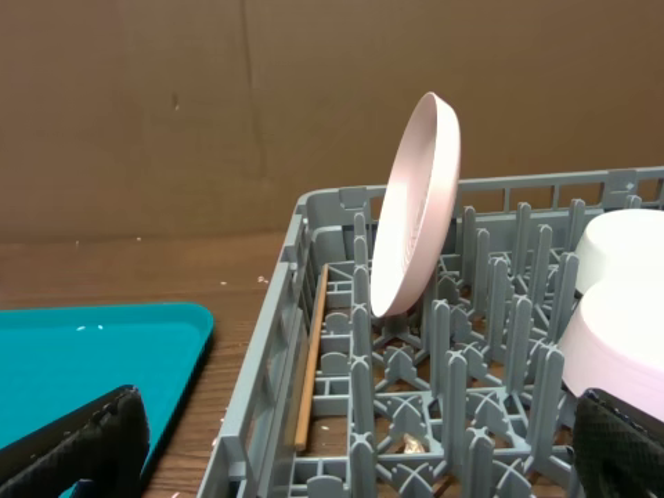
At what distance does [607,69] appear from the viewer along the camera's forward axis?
50.9 cm

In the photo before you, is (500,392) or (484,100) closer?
(500,392)

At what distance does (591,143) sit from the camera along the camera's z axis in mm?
547

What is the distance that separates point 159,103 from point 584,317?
0.545 meters

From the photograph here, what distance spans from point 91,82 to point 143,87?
6.6 cm

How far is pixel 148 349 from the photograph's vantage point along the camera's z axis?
42.6cm

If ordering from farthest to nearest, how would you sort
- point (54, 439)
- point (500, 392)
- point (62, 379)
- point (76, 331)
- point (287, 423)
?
1. point (76, 331)
2. point (62, 379)
3. point (500, 392)
4. point (287, 423)
5. point (54, 439)

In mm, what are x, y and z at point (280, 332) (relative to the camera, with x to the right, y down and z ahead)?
(-33, 55, 297)

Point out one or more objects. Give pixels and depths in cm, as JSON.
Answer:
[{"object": "chopstick", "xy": [311, 361], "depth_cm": 35.4}]

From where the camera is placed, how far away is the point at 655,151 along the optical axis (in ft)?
1.776

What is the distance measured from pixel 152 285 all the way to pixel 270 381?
333 millimetres

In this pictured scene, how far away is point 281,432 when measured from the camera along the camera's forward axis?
0.849 ft

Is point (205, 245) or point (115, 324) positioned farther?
point (205, 245)

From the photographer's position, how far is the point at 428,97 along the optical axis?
349mm

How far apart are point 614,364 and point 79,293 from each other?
547 millimetres

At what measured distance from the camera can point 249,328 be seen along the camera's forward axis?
1.460ft

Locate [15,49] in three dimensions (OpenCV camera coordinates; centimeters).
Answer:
(-39.1, -24.9, 57.6)

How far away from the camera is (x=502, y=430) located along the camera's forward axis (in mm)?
284
